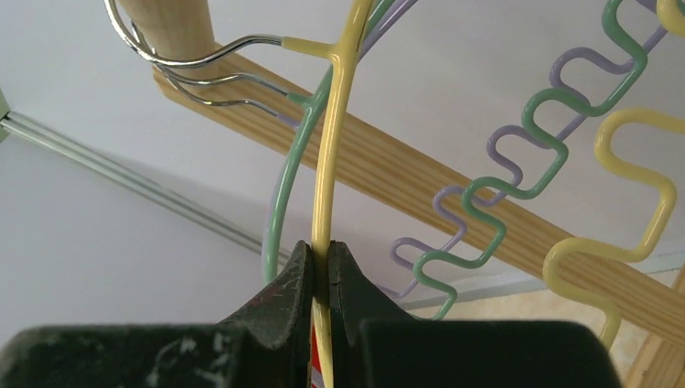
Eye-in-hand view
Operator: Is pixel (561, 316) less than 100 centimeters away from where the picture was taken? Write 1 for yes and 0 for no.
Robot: 1
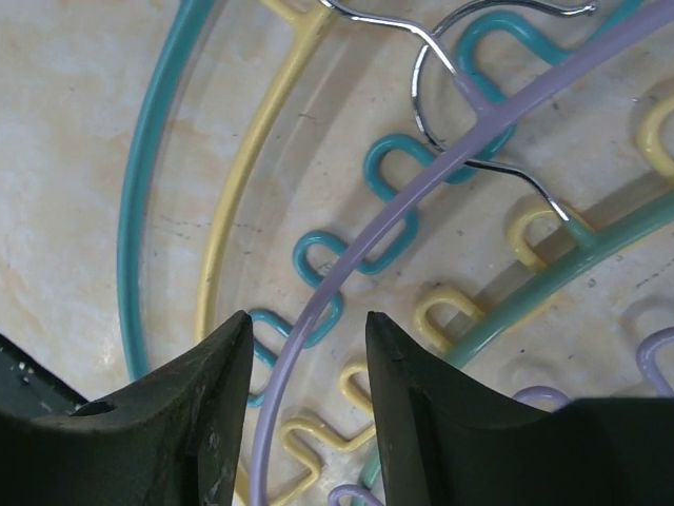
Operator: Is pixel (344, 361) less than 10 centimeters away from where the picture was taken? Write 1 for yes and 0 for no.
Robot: 0
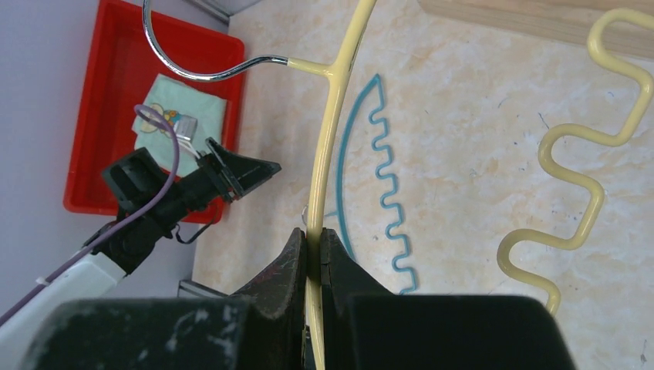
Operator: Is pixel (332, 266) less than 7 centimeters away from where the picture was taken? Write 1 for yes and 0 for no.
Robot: 0
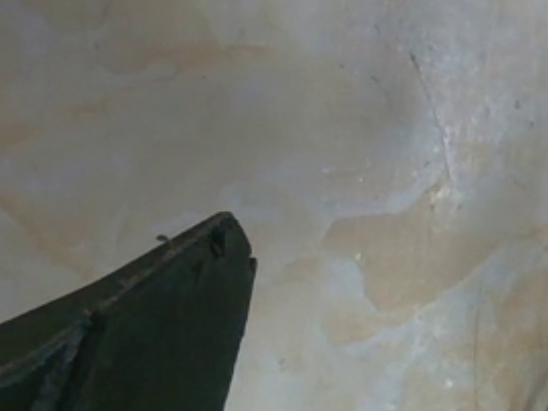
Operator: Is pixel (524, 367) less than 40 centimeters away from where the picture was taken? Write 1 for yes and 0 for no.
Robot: 1
